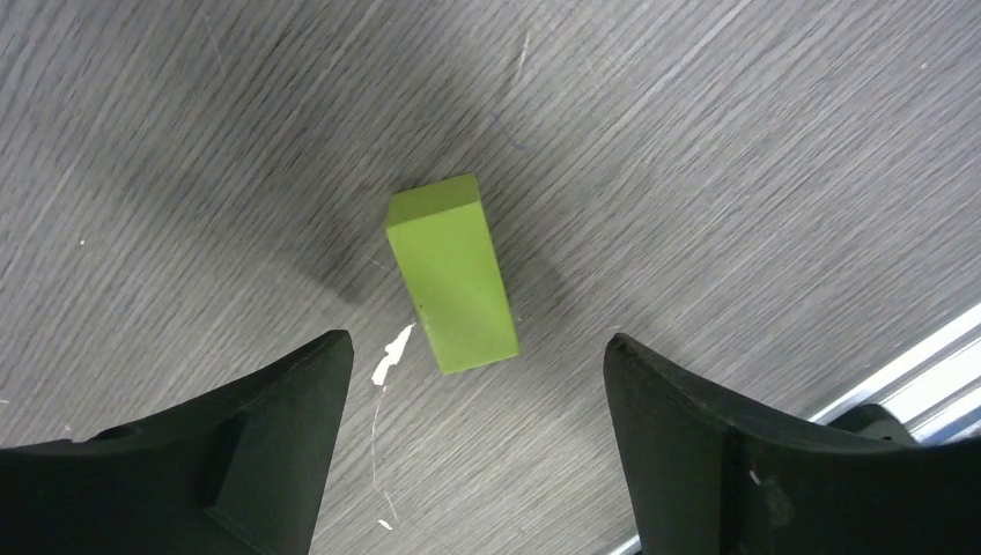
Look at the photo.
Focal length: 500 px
> Quick question, how long is the small green block at x=437, y=230, in cm? Just the number.
5
> The small green block at x=437, y=230 less wide than 1 centimeter?
nope
